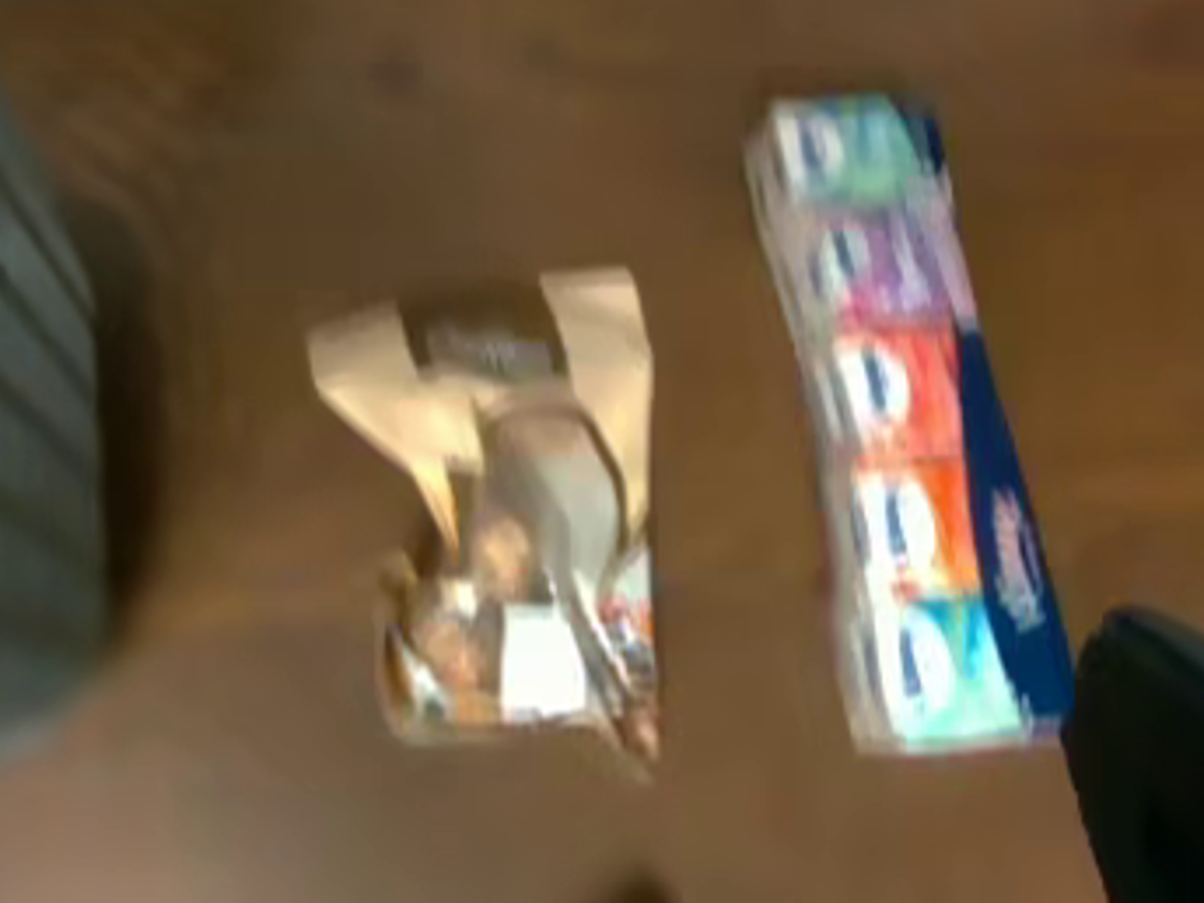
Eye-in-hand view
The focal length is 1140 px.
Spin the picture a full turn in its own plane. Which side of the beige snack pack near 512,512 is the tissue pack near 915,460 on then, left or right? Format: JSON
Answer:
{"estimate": "right"}
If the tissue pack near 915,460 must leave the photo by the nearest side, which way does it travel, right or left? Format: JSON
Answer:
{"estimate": "right"}
